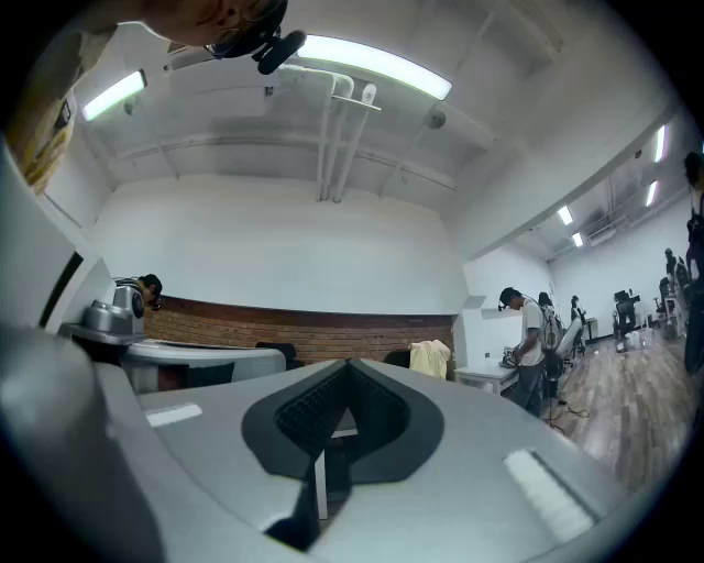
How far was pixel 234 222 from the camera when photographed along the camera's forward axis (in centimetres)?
155.0

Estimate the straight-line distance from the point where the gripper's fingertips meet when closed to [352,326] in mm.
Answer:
1637

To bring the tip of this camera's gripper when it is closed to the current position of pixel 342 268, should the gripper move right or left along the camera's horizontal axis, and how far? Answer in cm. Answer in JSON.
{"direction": "left", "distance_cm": 8.4}

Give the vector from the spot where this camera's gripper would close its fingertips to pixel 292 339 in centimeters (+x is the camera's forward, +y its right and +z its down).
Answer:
(137.9, -56.3, 53.7)

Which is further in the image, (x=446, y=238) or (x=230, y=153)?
(x=446, y=238)

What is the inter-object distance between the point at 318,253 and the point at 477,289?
6.825 ft

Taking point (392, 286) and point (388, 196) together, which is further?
point (388, 196)

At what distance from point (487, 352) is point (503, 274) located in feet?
5.77

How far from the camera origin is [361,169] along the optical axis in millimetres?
1886

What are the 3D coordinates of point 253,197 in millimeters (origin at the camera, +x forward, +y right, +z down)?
(1707, -1177, -972)

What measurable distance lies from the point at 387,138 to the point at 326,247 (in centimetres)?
151.3

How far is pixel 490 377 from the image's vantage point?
1.17 meters

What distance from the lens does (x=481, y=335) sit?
1.85 m

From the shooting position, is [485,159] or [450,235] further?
[450,235]

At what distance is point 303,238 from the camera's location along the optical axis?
1.71 meters

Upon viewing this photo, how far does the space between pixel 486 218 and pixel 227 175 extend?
3438mm

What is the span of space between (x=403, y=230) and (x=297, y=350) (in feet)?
6.33

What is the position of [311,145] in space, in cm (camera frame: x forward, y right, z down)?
(158.0, -45.5, -152.7)

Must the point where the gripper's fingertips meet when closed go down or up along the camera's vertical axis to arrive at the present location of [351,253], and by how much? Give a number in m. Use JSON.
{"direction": "up", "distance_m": 0.324}

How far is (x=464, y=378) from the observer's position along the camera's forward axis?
1.49 meters

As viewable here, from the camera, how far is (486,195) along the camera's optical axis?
1.61 m

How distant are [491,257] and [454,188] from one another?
1543 mm

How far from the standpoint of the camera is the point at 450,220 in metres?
2.27

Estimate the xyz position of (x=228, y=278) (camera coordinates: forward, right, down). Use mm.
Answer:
(1368, -1176, 7)

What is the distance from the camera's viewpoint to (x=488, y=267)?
2459mm
